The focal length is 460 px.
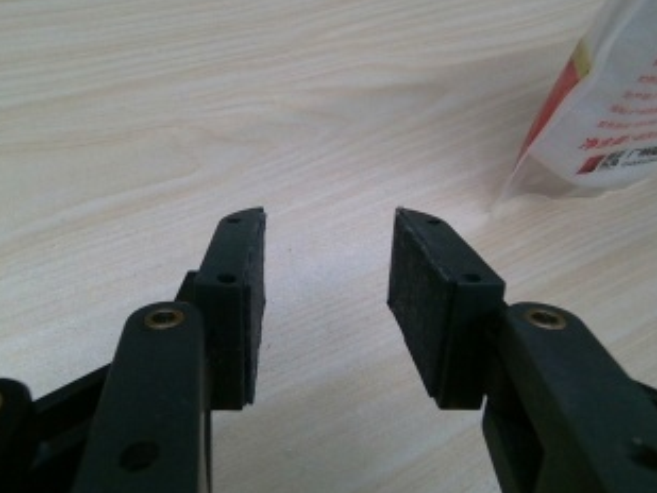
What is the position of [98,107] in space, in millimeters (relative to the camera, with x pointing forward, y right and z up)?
(187, -96, 58)

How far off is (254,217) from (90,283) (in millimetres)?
72

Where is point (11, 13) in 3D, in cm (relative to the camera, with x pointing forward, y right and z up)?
(21.1, -15.2, 11.2)

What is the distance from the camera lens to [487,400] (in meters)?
0.08

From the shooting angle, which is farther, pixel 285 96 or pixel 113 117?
pixel 285 96

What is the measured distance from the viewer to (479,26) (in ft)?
0.86

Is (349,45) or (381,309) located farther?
(349,45)

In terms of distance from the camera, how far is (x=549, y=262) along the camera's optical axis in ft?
0.58

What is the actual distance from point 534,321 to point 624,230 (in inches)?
5.79

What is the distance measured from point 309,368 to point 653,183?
0.580ft

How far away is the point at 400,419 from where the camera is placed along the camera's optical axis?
138 mm

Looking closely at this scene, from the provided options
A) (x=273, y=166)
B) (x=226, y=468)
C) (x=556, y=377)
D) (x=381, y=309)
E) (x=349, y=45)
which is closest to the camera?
(x=556, y=377)

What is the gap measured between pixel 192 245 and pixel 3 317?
0.202 ft

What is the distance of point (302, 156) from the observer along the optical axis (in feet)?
0.62

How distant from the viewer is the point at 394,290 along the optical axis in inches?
4.68

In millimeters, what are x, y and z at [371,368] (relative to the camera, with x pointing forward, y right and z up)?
(145, 13, -38)

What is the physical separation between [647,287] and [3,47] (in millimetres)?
286

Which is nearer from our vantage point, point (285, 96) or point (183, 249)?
point (183, 249)

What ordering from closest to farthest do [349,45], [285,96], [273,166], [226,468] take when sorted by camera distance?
[226,468]
[273,166]
[285,96]
[349,45]

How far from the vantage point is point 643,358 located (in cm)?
16.2

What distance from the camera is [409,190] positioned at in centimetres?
18.8

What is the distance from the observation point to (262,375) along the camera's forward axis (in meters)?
0.14

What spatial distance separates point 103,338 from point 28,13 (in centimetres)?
17.7
